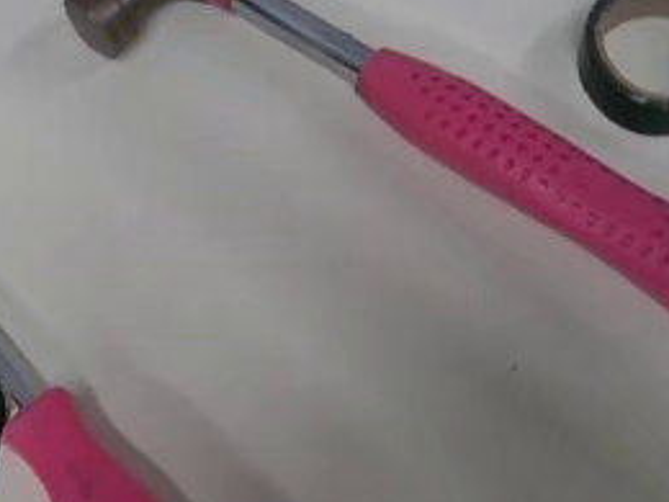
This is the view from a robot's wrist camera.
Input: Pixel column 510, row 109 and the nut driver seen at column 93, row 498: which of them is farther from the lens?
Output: pixel column 510, row 109
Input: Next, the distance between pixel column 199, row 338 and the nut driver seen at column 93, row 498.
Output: 5.0 centimetres
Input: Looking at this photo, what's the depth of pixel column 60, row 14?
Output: 28.8 centimetres
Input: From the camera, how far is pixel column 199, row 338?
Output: 24.0 centimetres
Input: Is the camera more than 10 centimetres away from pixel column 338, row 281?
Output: yes
